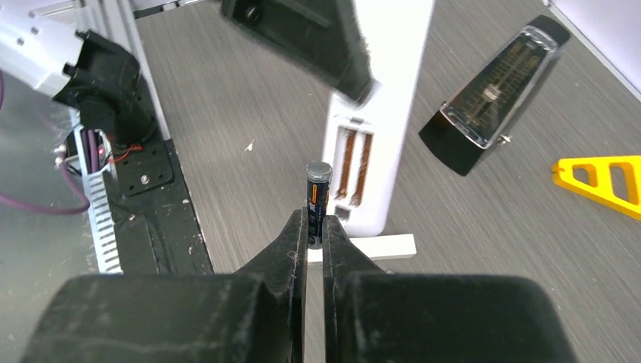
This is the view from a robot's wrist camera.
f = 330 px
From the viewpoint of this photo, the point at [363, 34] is 15.6 centimeters away.
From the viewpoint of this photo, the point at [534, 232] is 43.5 centimeters away.
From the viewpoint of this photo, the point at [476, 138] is 41.2 centimeters away.
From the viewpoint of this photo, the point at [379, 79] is 16.0 centimeters away.
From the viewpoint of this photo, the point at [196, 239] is 42.0 centimeters away.
